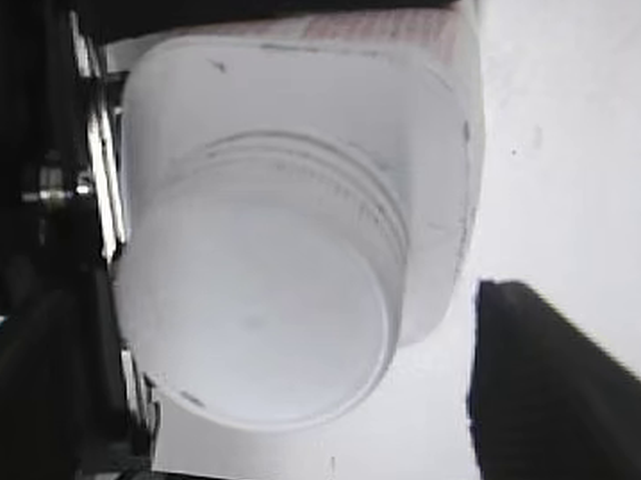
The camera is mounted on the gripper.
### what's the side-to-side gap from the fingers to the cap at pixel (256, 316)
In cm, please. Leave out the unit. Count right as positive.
-0.3

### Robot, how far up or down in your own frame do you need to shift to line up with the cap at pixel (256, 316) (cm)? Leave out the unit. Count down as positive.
-0.9

